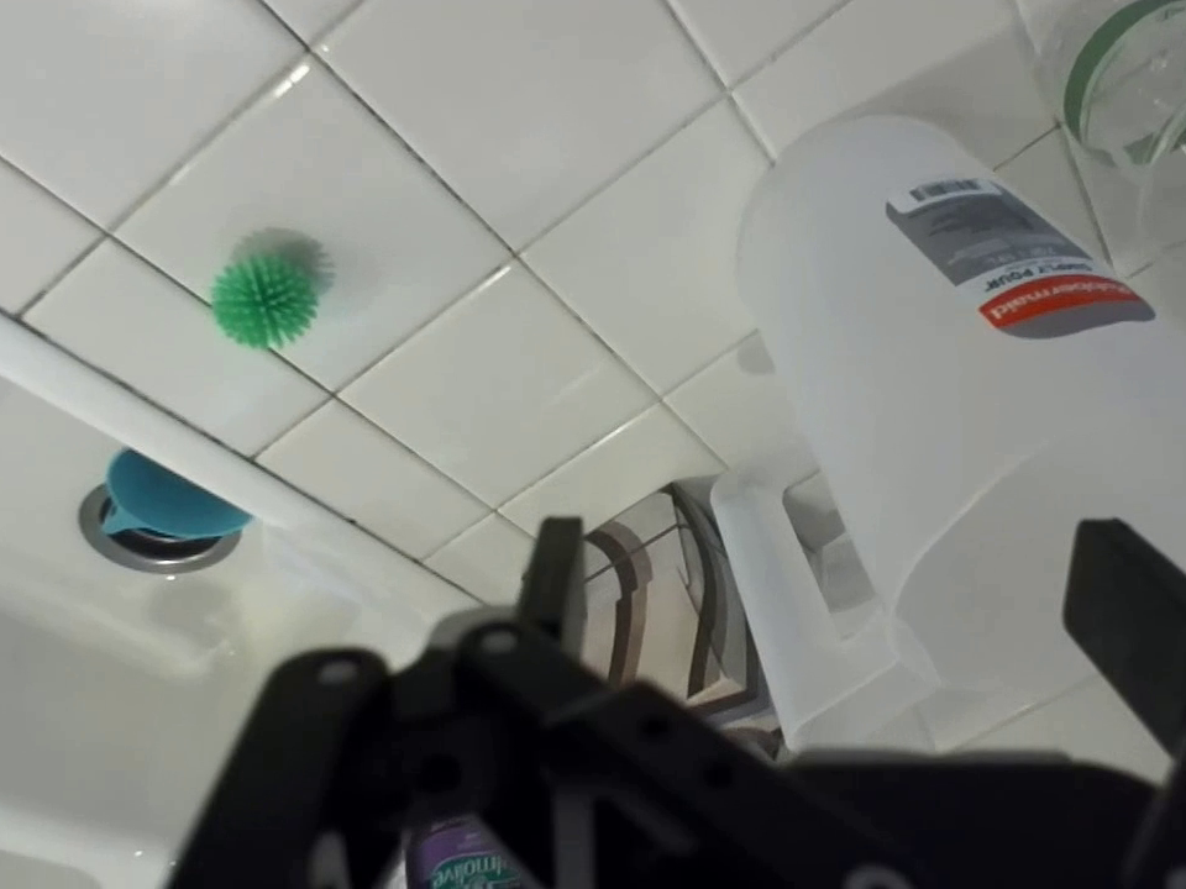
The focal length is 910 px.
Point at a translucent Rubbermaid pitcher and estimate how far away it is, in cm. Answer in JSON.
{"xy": [1018, 411], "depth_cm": 24.4}
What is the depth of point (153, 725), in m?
0.711
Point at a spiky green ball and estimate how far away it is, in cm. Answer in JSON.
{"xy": [266, 292], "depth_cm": 35.2}
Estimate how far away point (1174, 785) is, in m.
0.083
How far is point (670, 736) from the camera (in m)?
0.091
